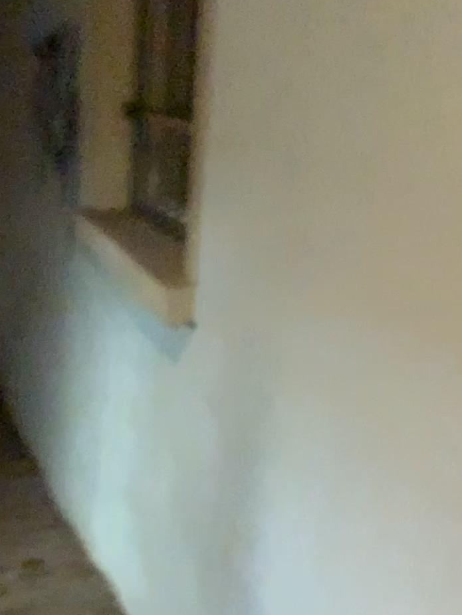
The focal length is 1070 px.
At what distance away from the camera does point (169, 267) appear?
9.59 ft

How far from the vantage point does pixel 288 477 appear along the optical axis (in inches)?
76.8

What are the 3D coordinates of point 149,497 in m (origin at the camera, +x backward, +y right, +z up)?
(-3.02, -0.23, -0.54)

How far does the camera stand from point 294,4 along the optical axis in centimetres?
199

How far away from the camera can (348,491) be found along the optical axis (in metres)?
1.68

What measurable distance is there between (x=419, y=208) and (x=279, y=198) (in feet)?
1.94

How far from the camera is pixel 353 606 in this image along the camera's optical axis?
1.64 meters

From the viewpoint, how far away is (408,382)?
150 centimetres

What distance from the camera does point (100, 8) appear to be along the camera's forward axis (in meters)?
3.55

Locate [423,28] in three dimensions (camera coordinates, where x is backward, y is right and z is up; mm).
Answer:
(-1485, 254, 368)

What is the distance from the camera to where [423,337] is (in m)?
1.46

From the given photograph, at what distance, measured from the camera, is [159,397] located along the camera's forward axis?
2979mm

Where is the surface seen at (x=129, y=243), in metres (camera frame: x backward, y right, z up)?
(-3.09, -0.29, 0.18)
